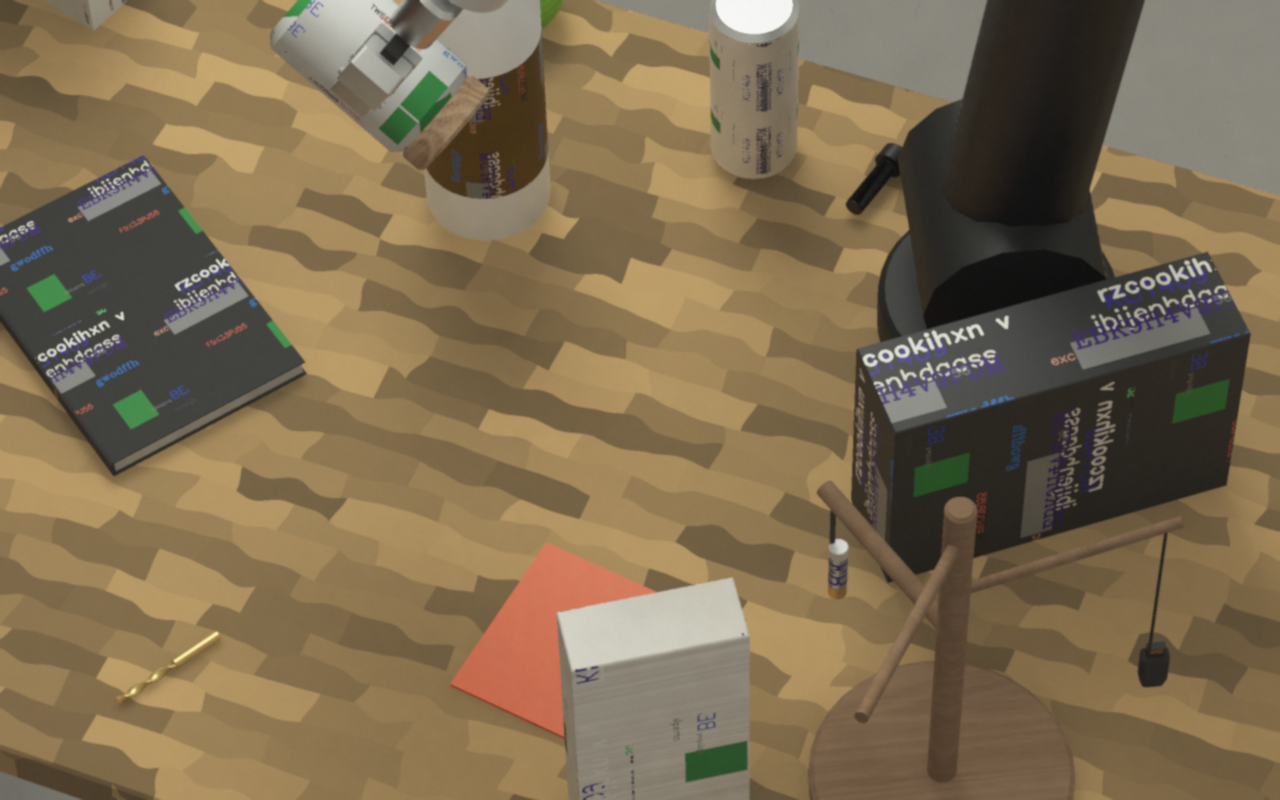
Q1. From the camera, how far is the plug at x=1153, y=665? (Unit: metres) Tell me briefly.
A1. Depth: 2.27 m.

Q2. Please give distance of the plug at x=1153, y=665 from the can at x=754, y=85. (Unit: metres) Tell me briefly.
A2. The distance is about 0.47 m.

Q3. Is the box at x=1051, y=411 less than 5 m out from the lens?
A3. yep

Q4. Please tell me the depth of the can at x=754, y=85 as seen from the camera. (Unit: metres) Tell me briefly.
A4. The can at x=754, y=85 sits about 2.53 m away.

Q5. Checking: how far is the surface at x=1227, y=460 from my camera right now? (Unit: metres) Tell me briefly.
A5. I'd say 2.44 m.

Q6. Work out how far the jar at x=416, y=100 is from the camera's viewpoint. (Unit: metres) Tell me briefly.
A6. Maybe 2.27 m.

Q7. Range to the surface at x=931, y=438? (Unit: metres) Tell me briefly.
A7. It's about 2.32 m away.

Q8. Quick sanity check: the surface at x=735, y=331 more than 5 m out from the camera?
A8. nope

